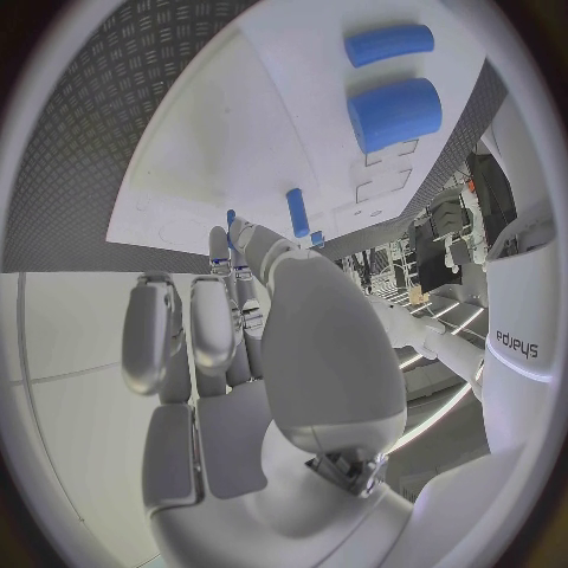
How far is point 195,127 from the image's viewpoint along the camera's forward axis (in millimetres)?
74

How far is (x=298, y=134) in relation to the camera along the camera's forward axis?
0.099 meters

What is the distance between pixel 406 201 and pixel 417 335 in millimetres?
354

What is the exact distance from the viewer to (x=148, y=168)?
0.274ft

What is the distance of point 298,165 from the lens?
0.426ft

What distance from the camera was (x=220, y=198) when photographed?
14.8cm

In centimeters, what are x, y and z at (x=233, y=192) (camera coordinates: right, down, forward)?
(-4.5, -7.2, 14.6)

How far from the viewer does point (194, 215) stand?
0.533 feet

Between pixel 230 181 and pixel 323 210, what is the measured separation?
13.9 cm

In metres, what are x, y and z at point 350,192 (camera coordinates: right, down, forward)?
(0.092, -0.093, 0.181)

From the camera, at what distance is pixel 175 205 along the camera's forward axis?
0.134 metres

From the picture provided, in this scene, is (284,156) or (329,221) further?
(329,221)

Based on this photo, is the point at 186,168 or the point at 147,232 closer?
the point at 186,168

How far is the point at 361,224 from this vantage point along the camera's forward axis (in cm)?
29.7

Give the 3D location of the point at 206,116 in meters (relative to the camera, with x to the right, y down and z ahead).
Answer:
(-0.043, -0.080, 0.070)

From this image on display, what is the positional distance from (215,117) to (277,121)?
4.0 cm

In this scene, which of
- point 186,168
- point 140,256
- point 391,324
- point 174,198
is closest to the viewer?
point 186,168

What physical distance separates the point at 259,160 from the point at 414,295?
3496 millimetres

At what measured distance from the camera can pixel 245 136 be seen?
0.092 meters

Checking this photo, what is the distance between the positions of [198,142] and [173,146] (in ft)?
0.057

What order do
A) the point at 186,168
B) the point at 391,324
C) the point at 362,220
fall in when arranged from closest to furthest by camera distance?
the point at 186,168, the point at 362,220, the point at 391,324

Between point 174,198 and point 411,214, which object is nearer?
point 174,198

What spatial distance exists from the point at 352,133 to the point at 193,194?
0.146 metres
